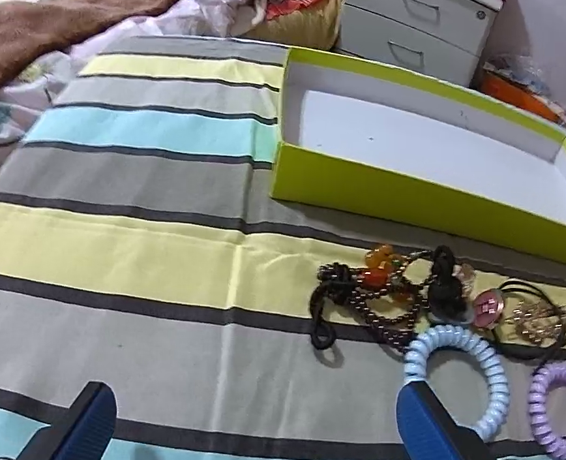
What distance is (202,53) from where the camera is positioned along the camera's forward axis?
1.110 feet

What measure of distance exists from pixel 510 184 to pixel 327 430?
243 millimetres

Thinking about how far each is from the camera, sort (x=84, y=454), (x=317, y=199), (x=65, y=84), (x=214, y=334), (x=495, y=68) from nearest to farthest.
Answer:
(x=84, y=454), (x=214, y=334), (x=317, y=199), (x=65, y=84), (x=495, y=68)

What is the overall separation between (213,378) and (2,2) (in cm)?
82.3

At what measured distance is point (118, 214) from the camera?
18.6 cm

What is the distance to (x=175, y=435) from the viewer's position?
0.397 ft

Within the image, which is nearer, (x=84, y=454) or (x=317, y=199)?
(x=84, y=454)

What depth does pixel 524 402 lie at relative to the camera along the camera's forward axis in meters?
0.152

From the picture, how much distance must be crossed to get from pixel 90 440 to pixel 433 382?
134 mm

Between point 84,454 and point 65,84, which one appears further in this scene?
point 65,84

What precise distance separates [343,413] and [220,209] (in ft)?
0.374

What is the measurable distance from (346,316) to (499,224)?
0.113m

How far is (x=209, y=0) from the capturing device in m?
0.616

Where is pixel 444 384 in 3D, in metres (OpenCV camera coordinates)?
(0.070, 0.064, 0.153)

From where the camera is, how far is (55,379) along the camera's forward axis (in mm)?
125

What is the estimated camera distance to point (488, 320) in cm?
17.0

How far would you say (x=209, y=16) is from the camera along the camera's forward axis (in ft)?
1.970

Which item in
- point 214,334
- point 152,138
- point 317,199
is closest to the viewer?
point 214,334

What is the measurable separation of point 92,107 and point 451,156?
0.859ft

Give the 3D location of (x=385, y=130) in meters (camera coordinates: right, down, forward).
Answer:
(0.076, -0.074, 0.283)

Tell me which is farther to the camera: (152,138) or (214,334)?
(152,138)

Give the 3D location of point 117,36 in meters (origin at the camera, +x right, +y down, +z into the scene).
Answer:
(-0.223, -0.277, 0.481)

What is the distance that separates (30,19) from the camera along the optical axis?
481mm
